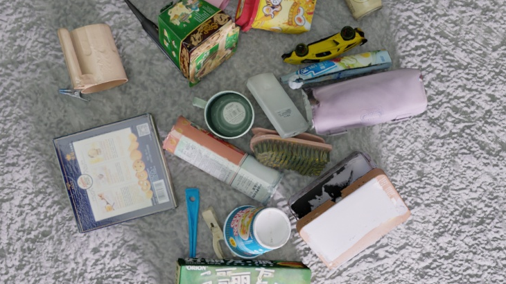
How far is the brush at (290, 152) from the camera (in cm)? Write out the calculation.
Opposite edges: (249, 141), (329, 159)
Actual size parallel to the image plane: about 14.6 cm
Apparent size = sqrt((329 - 249)^2 + (159 - 141)^2) = 82 px
Focal length: about 640 px
Depth = focal length * actual size / apparent size = 640 * 14.6 / 82 = 114.0 cm
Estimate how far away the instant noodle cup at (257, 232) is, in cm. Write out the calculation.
Opposite edges: (223, 231), (291, 231)
Actual size parallel to the image plane: about 12.0 cm
Apparent size = 291 - 223 = 68 px
Depth = focal length * actual size / apparent size = 640 * 12.0 / 68 = 112.9 cm
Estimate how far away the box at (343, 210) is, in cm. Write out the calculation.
Opposite edges: (303, 240), (389, 178)
Actual size parallel to the image plane: about 18.5 cm
Apparent size = sqrt((389 - 303)^2 + (240 - 178)^2) = 106 px
Depth = focal length * actual size / apparent size = 640 * 18.5 / 106 = 111.7 cm
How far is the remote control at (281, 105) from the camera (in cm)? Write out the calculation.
Opposite edges: (255, 75), (297, 135)
Actual size parallel to the image plane: about 13.0 cm
Apparent size = sqrt((297 - 255)^2 + (135 - 75)^2) = 73 px
Depth = focal length * actual size / apparent size = 640 * 13.0 / 73 = 114.0 cm
